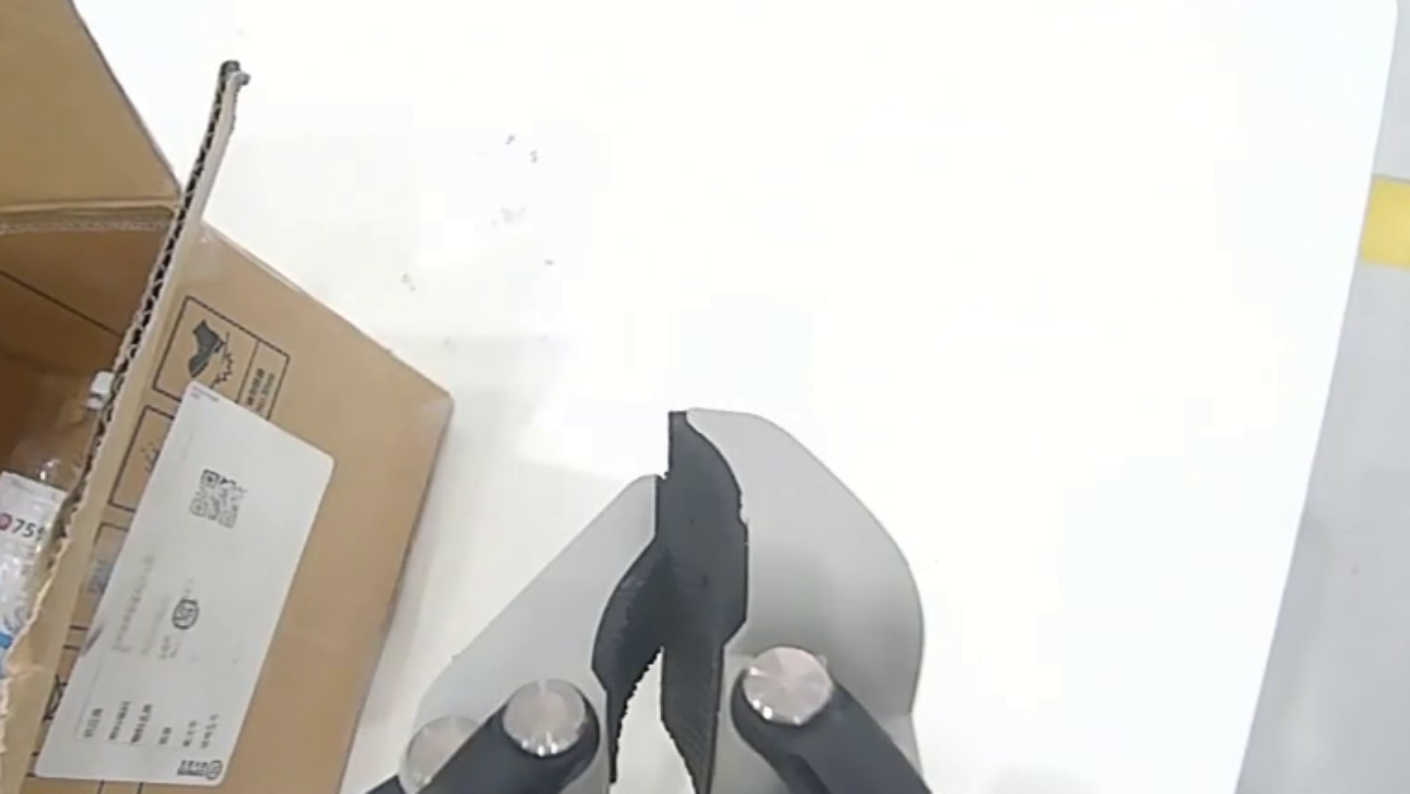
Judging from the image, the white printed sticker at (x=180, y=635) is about 13 cm long.
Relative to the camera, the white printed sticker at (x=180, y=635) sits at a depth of 29 cm.
